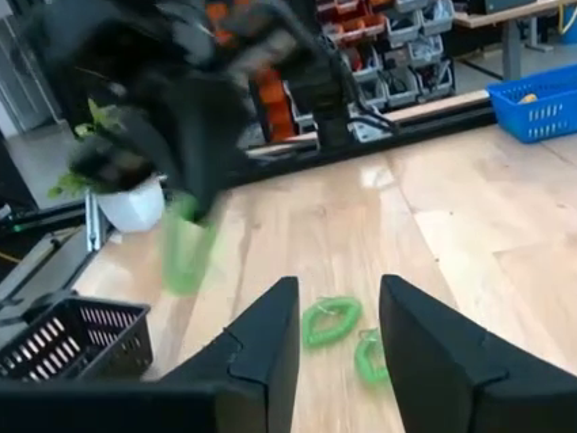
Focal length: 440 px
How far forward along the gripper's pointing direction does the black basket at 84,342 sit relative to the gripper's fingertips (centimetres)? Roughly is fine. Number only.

24

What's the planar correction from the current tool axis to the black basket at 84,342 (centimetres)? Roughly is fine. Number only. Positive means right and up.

[-21, -20]

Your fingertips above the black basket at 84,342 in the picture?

yes

